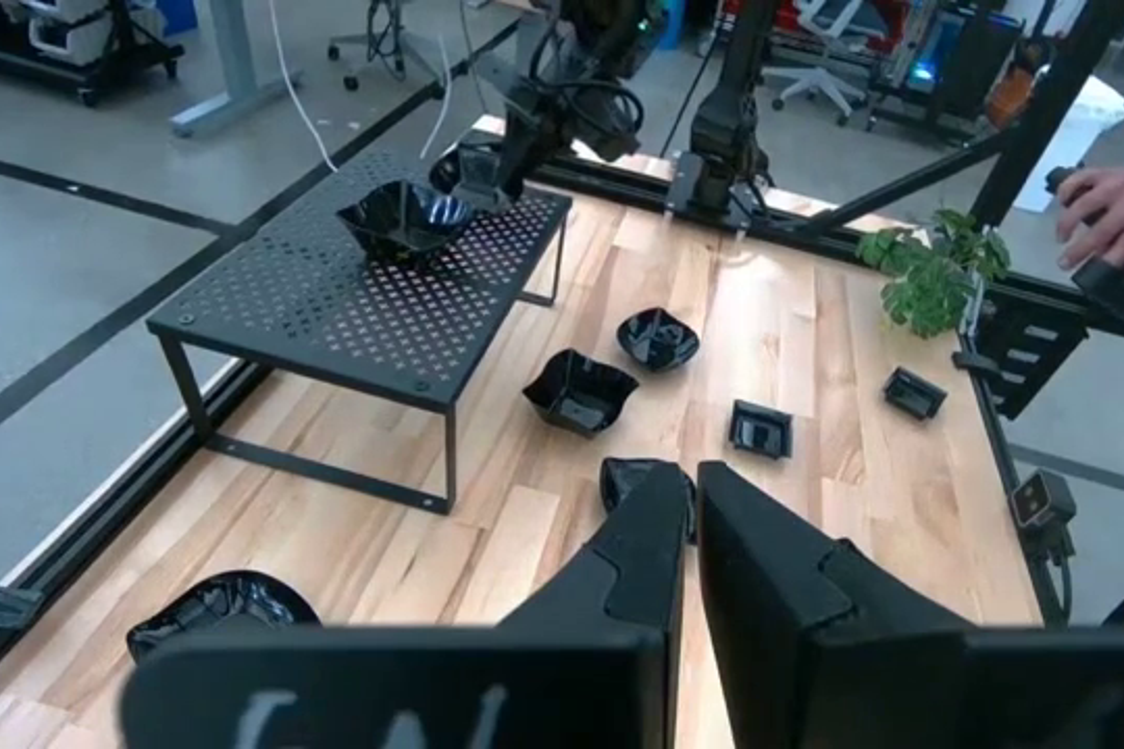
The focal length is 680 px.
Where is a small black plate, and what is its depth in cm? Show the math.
Pixel: (758, 425)
Edges: (731, 422), (791, 438)
Size in the image = sqrt((791 - 731)^2 + (438 - 422)^2) = 62 px
Physical size ≈ 6.1 cm
Distance = focal length * physical size / size in the image = 680 * 6.1 / 62 = 66.9 cm
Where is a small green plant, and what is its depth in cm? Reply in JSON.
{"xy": [933, 271], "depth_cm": 80.8}
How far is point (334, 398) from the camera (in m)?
0.60
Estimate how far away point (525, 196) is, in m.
0.66
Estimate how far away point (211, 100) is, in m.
2.55
